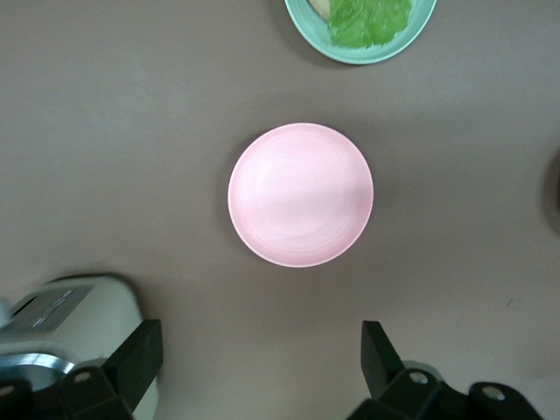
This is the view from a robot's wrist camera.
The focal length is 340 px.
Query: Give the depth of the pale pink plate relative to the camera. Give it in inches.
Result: Roughly 19.1 inches
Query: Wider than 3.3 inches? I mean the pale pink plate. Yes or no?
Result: Yes
